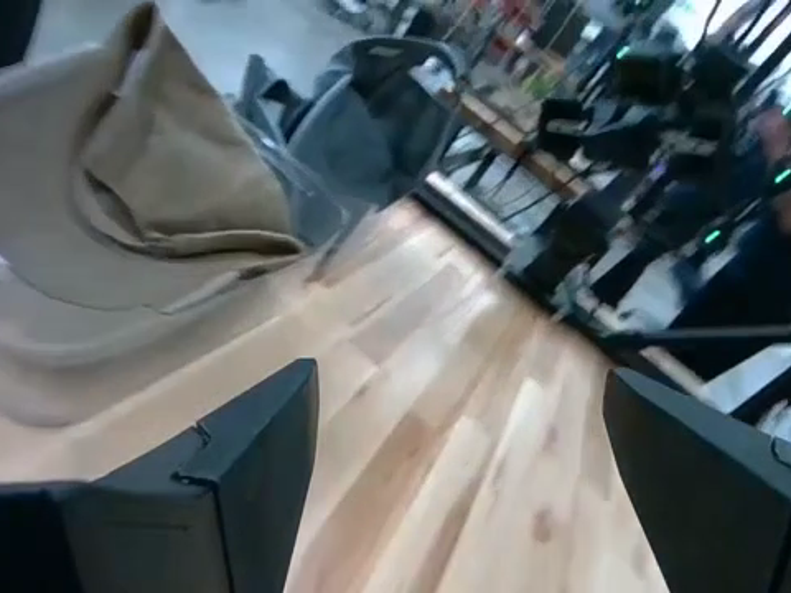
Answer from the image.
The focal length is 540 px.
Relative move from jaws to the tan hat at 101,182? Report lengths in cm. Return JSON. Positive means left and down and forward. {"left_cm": 23.3, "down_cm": -1.0, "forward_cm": 26.0}
